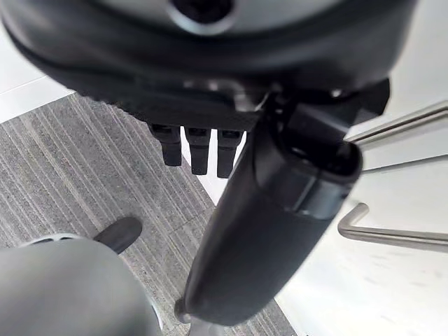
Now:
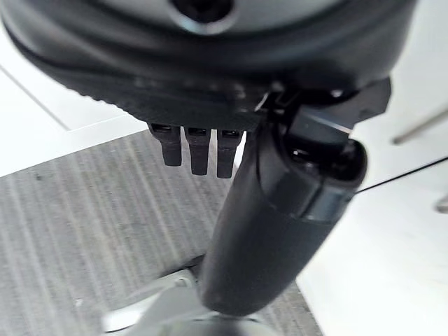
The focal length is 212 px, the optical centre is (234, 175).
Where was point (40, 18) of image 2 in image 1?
on the gripper
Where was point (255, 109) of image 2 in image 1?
on the gripper
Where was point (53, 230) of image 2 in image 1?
out of view
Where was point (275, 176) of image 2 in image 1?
on the gripper
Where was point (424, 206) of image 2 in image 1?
hidden
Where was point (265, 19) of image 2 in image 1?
on the gripper
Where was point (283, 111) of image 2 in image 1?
on the gripper
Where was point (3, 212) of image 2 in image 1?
out of view
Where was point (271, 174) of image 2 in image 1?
on the gripper
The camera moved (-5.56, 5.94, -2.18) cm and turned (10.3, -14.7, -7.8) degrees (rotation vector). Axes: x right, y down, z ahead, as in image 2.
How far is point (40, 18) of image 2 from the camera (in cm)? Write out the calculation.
Same point in image 1: it moves with the camera, so can't triangulate
Estimated depth ~ 4.0 cm
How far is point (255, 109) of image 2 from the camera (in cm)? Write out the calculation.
Same point in image 1: it moves with the camera, so can't triangulate
Estimated depth ~ 6.2 cm
